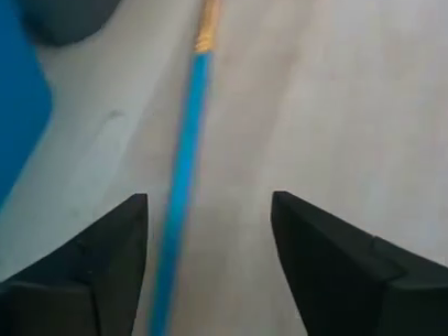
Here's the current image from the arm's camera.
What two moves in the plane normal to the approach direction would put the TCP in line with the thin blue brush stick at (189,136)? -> 0.5 centimetres to the left, 1.2 centimetres up
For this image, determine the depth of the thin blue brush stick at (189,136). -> 13.1 centimetres
